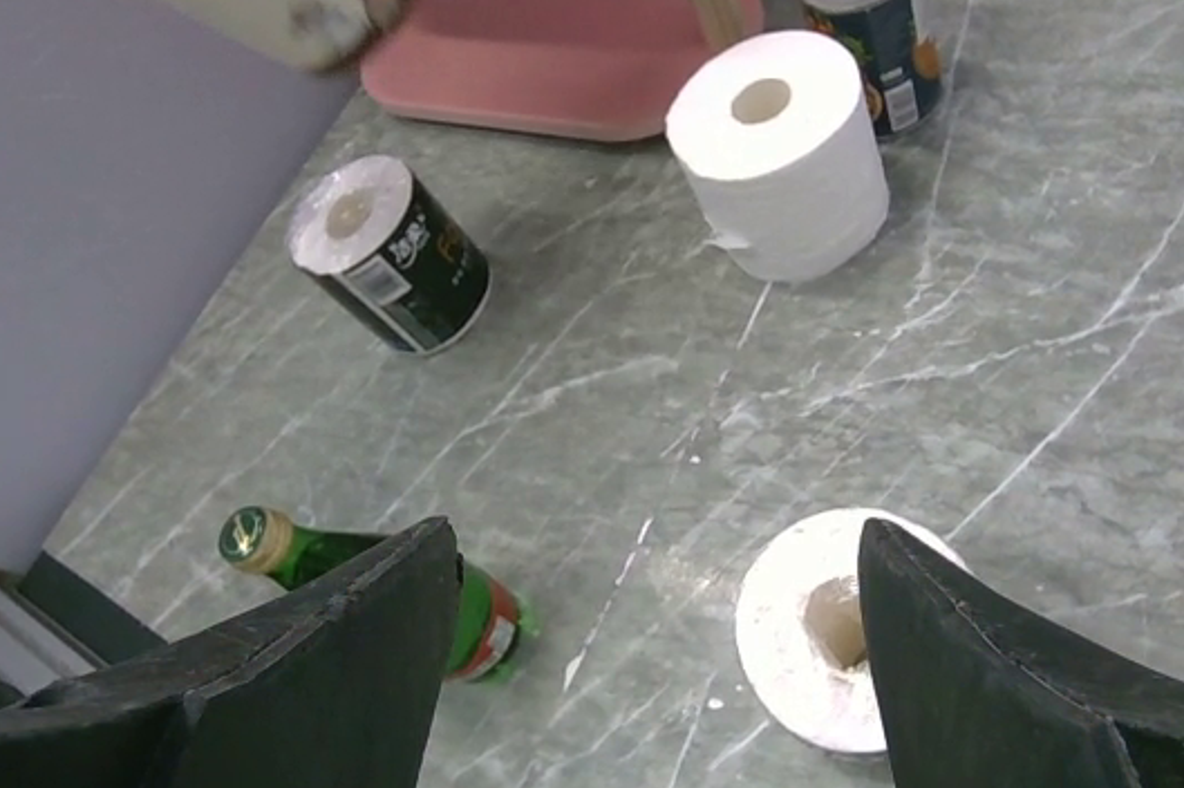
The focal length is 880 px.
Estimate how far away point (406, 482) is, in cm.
60.1
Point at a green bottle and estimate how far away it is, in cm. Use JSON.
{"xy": [258, 542], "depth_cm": 36.8}
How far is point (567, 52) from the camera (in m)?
0.697
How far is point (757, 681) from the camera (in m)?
0.347
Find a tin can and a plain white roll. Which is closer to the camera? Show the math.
Tin can: at (368, 233), depth ≈ 56.5 cm
Plain white roll: at (766, 128), depth ≈ 48.2 cm
Compare the depths: 48.2 < 56.5
Closer to the camera: plain white roll
